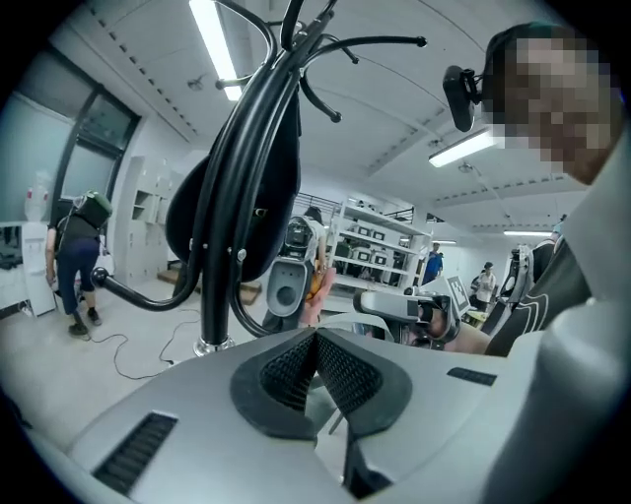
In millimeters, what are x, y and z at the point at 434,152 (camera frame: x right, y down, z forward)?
(1757, -1493, 1592)

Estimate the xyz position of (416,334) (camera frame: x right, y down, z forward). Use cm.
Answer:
(15.6, 12.4, 18.6)

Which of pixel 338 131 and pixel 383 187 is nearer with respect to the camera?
pixel 338 131

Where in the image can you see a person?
(75,260)

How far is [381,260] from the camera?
8.599 feet

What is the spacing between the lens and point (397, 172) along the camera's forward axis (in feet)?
8.153

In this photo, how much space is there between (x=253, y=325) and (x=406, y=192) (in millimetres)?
3964

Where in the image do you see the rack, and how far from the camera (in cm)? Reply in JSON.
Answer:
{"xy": [223, 227], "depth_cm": 13.3}

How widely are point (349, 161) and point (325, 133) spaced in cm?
84.4

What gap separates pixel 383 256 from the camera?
2.604 m

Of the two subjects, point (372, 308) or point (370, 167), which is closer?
point (372, 308)

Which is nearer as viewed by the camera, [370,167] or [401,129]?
[401,129]

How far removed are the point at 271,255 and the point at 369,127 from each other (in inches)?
94.80

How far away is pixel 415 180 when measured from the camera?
8.264ft

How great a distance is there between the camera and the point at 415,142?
4.759 ft

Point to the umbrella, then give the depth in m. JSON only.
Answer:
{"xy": [272, 167], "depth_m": 0.177}

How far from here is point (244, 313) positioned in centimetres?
14.1

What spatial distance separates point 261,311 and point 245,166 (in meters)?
2.277

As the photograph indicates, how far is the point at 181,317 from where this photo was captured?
1.365 meters

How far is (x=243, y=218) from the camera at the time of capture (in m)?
0.139
